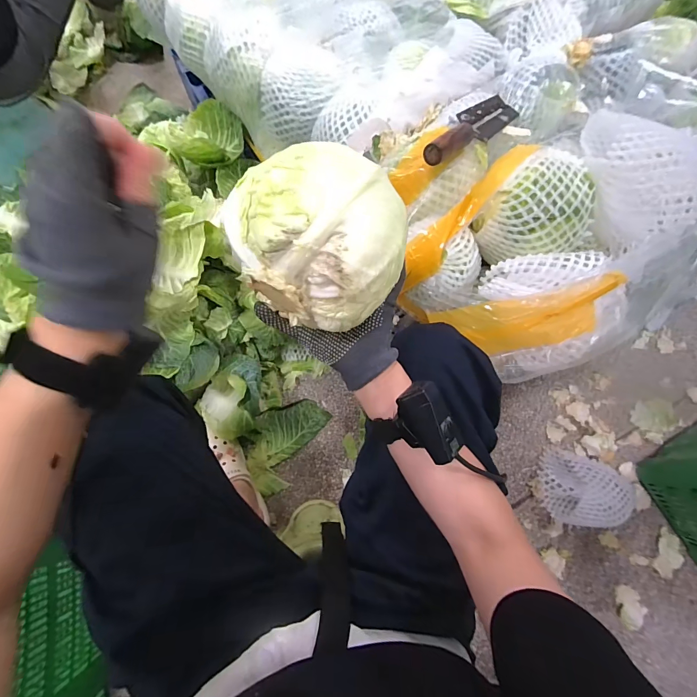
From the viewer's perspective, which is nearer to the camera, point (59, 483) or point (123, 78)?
point (59, 483)

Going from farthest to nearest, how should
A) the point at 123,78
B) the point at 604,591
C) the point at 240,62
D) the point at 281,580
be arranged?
the point at 123,78
the point at 604,591
the point at 240,62
the point at 281,580

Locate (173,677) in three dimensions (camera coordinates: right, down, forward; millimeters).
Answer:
(-164, 309, 327)

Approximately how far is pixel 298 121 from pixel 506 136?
1.144 feet

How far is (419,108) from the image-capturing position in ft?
1.884

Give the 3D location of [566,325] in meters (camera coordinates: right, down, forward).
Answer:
(0.290, -0.030, 0.459)

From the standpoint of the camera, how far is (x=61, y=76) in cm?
109.3

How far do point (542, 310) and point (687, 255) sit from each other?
0.861 feet

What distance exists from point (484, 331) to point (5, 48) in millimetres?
1213

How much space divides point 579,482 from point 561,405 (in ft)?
0.601

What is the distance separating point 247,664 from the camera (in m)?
0.324

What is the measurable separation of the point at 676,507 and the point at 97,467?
0.984m

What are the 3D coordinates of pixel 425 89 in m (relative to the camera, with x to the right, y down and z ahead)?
(0.127, -0.427, 0.568)

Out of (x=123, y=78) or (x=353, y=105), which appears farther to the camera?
(x=123, y=78)

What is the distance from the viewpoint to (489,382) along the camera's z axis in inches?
15.78

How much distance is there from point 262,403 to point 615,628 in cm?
83.3

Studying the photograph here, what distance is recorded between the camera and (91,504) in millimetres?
318

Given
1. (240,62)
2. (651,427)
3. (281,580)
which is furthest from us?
(651,427)

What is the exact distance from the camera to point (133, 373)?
0.283m

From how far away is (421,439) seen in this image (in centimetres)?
30.3

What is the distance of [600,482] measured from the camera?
0.693m

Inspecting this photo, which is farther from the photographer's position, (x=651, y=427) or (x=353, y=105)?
(x=651, y=427)

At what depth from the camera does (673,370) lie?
84.1 cm
